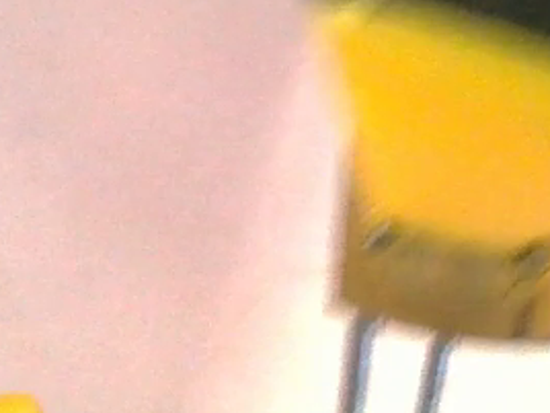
### The point at 526,192 is how far from the camera?
74 mm.

### Depth-wise, the point at 148,136 or the point at 407,381: which comes first?
The point at 407,381.

### How far away from the viewer does the point at 64,335 sit?
259 mm.

### For this image, determine the depth of the point at 13,272.
270 mm.

### How far apart, point to point, are the point at 526,192 and the point at 64,335?
209 mm.

